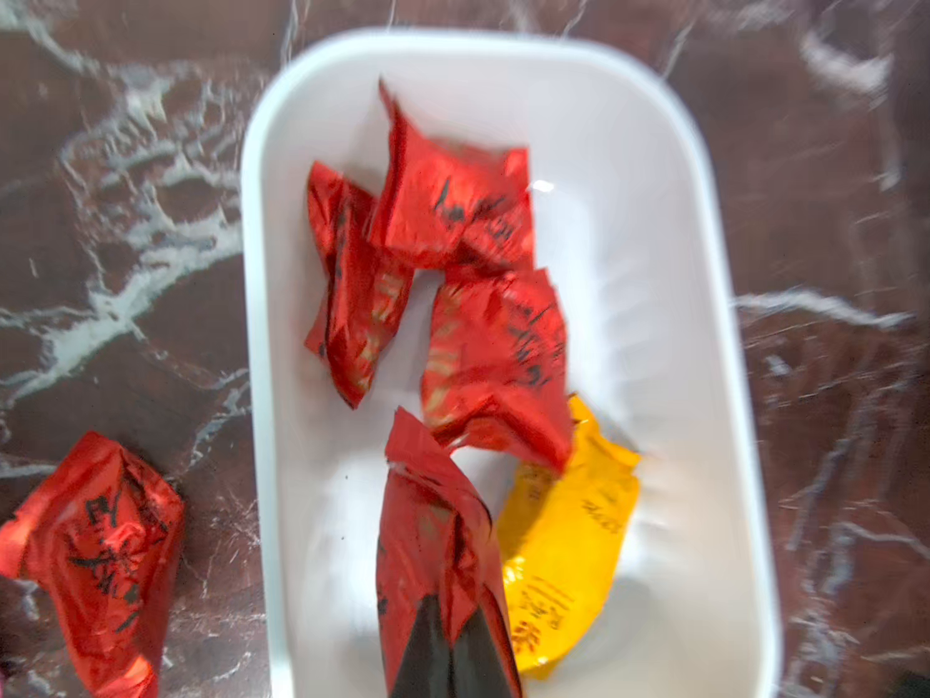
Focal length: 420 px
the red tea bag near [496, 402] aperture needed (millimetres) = 53
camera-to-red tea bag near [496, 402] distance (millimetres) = 144
